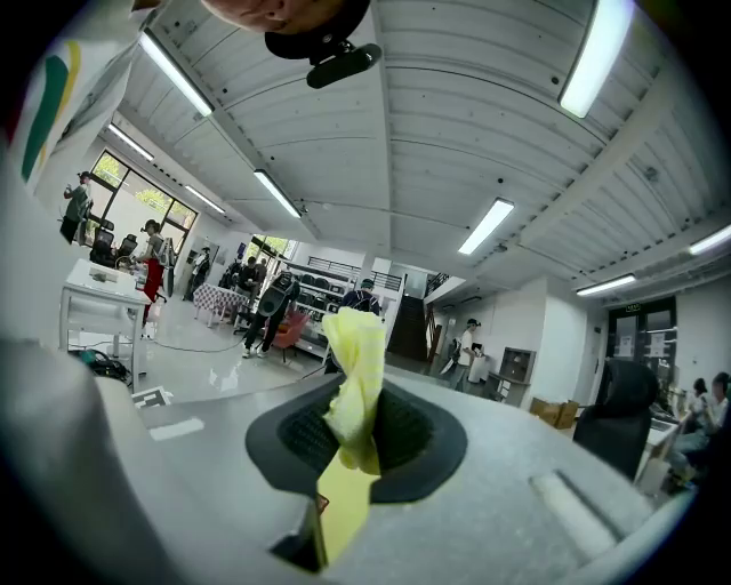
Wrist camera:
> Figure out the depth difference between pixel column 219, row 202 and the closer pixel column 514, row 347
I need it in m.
0.45
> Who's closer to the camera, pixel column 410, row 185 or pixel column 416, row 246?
pixel column 410, row 185
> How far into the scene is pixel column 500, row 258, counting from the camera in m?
2.43
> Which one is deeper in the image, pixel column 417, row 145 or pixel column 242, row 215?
pixel column 242, row 215
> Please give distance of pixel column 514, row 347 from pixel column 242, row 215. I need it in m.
6.45
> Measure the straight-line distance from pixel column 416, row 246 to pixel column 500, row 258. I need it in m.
1.58
